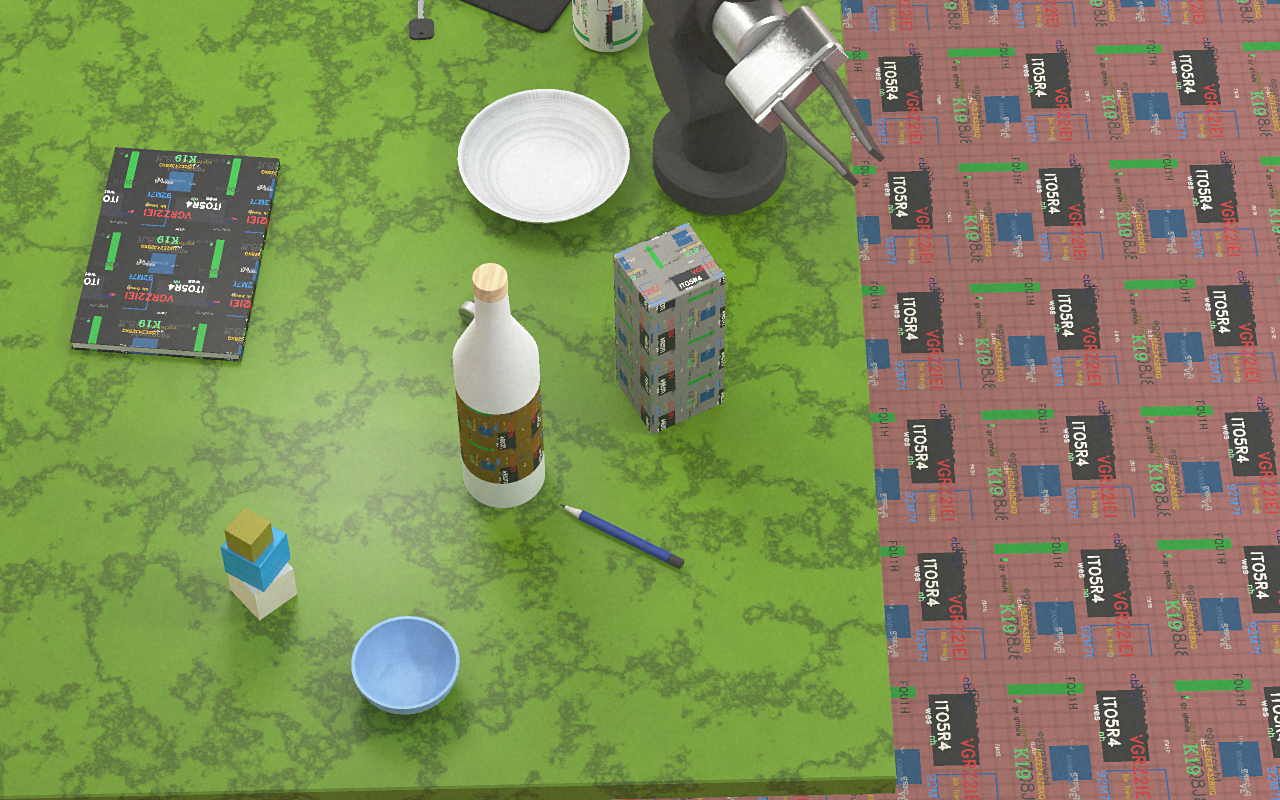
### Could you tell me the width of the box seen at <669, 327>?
Best guess: 0.3 ft.

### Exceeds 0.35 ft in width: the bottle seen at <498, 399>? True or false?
false

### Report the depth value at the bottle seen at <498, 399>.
It's roughly 10.2 ft from the lens.

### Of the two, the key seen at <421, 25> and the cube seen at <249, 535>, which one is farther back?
The key is the more distant one.

